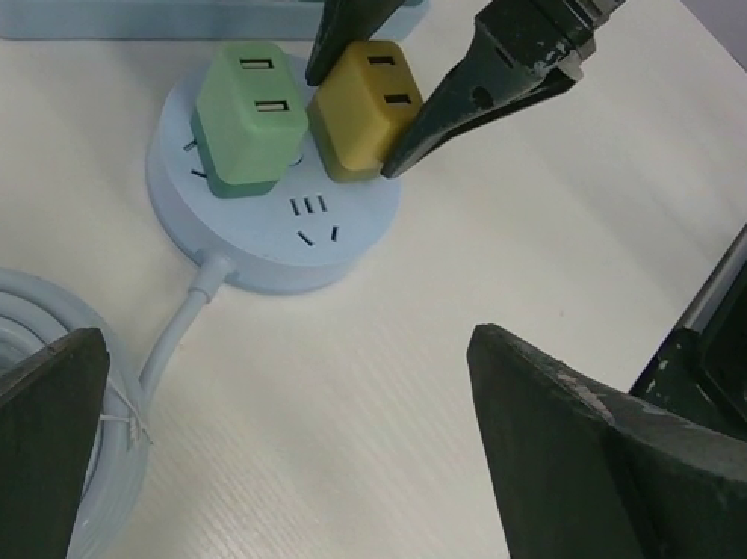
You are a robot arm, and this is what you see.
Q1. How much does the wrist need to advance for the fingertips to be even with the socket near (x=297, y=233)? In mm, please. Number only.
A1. 93

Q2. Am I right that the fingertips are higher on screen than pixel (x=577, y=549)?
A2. yes

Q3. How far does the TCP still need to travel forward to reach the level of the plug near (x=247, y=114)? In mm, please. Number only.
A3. 97

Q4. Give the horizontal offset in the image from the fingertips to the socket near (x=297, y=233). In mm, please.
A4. 3 to the right

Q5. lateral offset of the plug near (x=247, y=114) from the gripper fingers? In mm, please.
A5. 14 to the left

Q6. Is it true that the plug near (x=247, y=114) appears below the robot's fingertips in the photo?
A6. no

